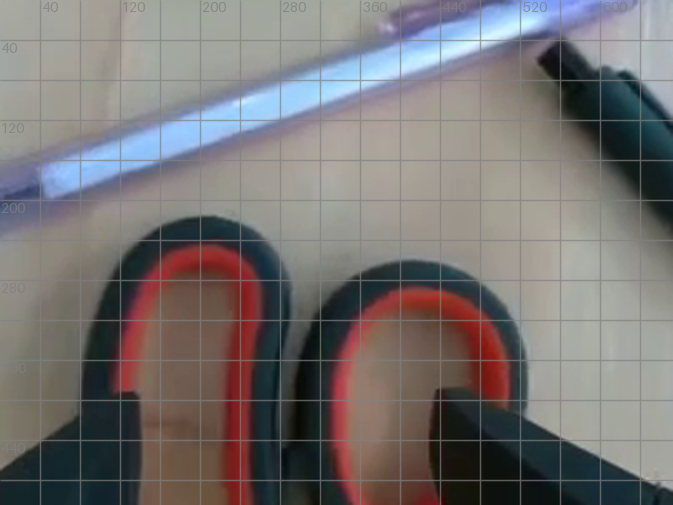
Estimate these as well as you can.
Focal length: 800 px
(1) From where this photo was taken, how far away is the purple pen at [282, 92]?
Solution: Approx. 13.1 centimetres.
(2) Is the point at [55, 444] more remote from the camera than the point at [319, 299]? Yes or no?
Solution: No.
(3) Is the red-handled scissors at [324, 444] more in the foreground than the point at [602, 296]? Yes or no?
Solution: Yes.
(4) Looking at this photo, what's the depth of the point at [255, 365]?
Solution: Approx. 12.3 centimetres.
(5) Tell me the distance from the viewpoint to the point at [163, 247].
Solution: Approx. 12.3 centimetres.
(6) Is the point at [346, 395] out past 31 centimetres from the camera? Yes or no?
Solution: No.
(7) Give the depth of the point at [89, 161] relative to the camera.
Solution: Approx. 12.3 centimetres.
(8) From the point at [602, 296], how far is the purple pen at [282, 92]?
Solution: Approx. 6.8 centimetres.
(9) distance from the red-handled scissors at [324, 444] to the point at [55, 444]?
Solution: Approx. 5.3 centimetres.
